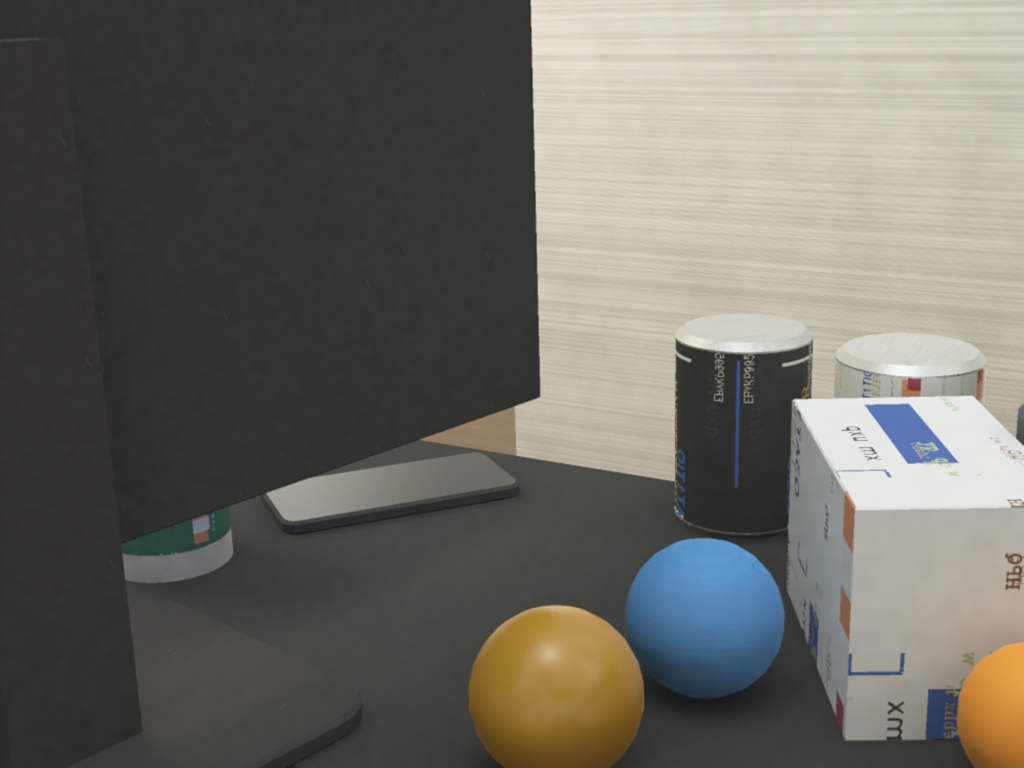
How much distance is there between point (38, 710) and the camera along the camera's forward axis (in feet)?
1.708

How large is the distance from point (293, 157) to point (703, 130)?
0.593 metres

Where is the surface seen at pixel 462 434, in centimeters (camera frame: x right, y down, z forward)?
(-12.1, 12.3, 340.1)

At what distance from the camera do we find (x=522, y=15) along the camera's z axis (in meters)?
0.689

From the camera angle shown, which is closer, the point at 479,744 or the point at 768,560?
the point at 479,744

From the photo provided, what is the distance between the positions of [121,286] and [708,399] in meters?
0.325

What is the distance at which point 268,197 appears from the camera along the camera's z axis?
593 millimetres

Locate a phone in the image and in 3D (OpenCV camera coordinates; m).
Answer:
(388, 493), at (-0.072, 0.064, 0.817)

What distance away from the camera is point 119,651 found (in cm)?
54.3

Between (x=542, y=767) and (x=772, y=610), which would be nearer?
(x=542, y=767)

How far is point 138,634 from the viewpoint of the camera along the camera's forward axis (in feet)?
2.109

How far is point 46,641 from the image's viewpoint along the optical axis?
0.518 metres

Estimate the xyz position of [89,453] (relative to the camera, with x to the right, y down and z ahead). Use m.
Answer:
(-0.157, 0.026, 0.518)

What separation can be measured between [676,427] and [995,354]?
399mm

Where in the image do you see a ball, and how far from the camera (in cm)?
(704, 618), 55.7 cm

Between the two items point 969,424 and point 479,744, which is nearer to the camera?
point 479,744

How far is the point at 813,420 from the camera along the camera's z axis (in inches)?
24.85

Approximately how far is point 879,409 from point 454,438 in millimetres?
2749

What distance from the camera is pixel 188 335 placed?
574mm
